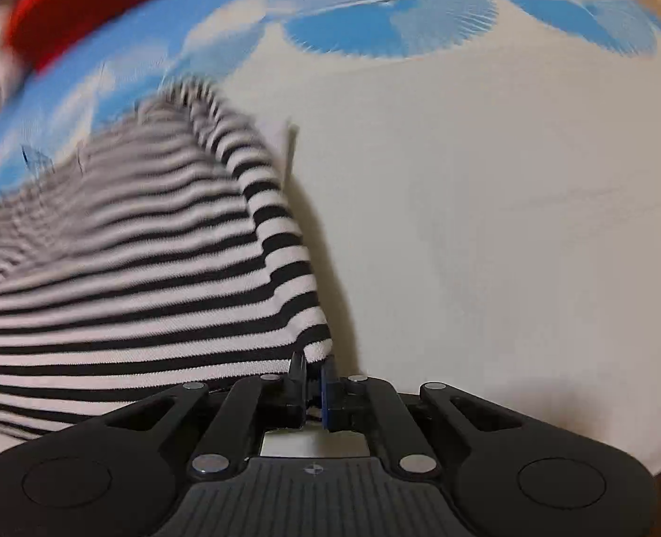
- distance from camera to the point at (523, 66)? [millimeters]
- 259 mm
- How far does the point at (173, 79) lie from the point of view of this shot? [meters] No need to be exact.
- 0.36 m
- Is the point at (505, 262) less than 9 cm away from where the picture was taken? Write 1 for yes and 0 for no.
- 0
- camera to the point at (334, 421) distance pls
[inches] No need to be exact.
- 4 in
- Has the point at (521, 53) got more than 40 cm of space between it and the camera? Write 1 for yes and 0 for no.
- 0
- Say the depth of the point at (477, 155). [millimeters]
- 228 mm
